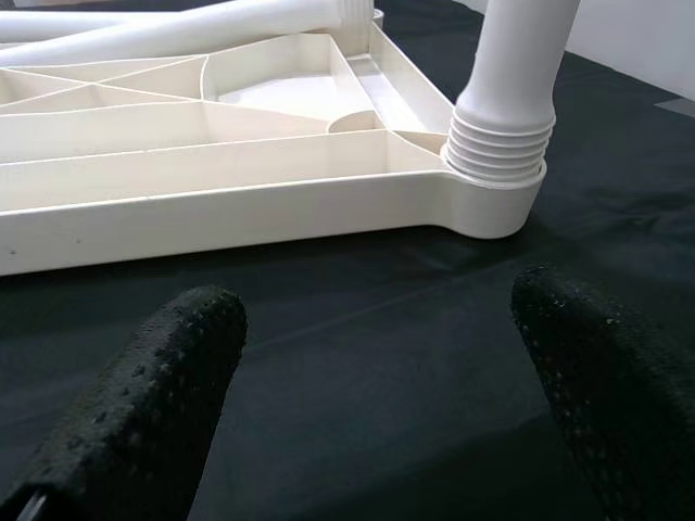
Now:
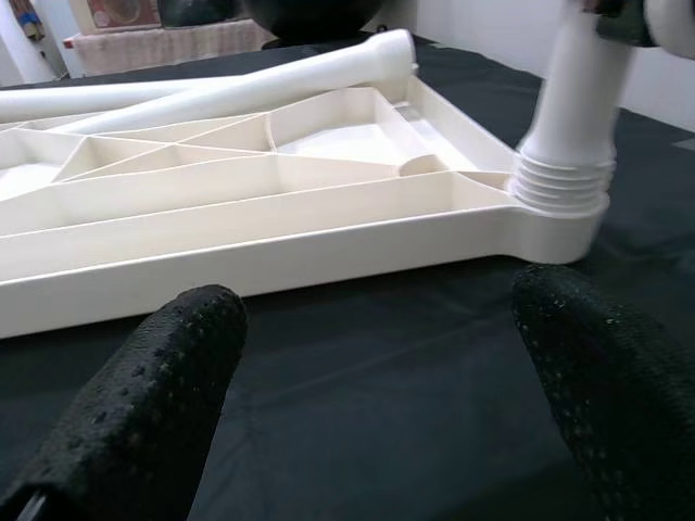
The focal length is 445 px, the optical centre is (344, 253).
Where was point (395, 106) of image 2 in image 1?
[353, 58]
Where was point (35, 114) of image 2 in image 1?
out of view
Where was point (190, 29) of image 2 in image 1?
out of view
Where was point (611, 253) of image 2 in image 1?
[548, 228]
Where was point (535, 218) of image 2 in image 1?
[467, 187]
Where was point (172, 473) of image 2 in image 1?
on the gripper
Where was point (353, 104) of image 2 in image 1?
[304, 52]
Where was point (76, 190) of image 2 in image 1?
out of view
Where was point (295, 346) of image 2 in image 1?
hidden
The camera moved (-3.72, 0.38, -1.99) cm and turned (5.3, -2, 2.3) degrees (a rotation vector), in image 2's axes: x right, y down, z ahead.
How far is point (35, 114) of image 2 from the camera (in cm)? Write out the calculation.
In image 1: out of view, so can't triangulate
Depth by eye: about 42.8 cm
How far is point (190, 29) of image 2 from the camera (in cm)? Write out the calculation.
In image 1: out of view, so can't triangulate
Depth by eye: about 94.2 cm
